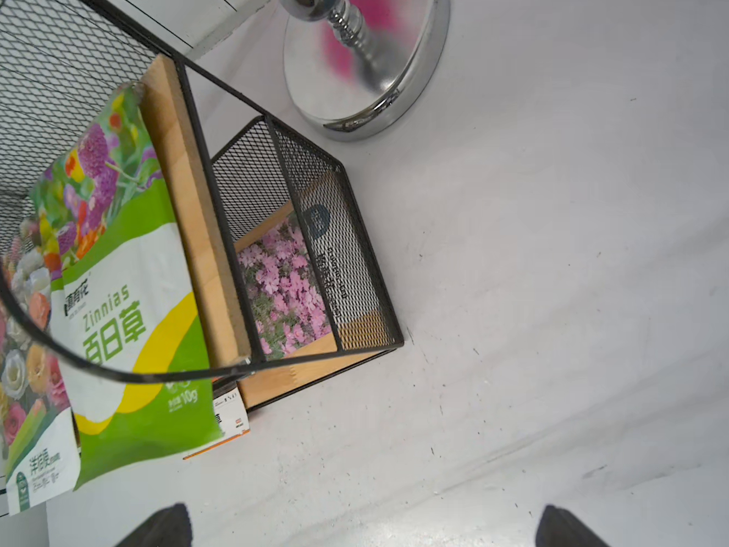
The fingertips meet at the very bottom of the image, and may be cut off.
The zinnia seed bag at <125, 320>: still ahead of the fingertips after they advance 4.1 centimetres in the direction they face?
yep
What two moves in the plane perpendicular to the gripper's axis would put the TCP in line with the zinnia seed bag at <125, 320>? Report lengths in centimeters. Round it. Say it as you would aloud.
left by twelve centimetres; up by one centimetre
